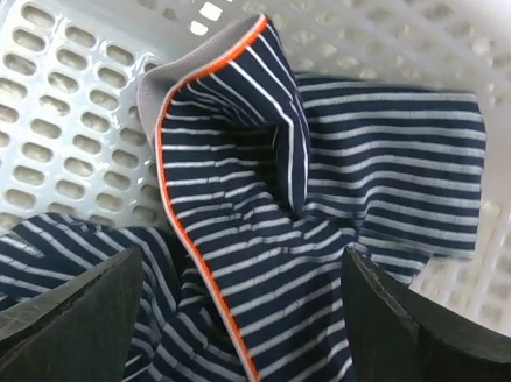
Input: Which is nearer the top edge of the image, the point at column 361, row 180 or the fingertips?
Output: The point at column 361, row 180 is closer to the top edge than the fingertips.
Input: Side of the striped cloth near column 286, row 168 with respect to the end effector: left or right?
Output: Right, as far as I can tell.
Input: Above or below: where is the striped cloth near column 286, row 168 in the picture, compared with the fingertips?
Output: The striped cloth near column 286, row 168 appears above the fingertips in the picture.
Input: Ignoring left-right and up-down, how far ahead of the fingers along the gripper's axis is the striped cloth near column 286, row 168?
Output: 3.1 cm.
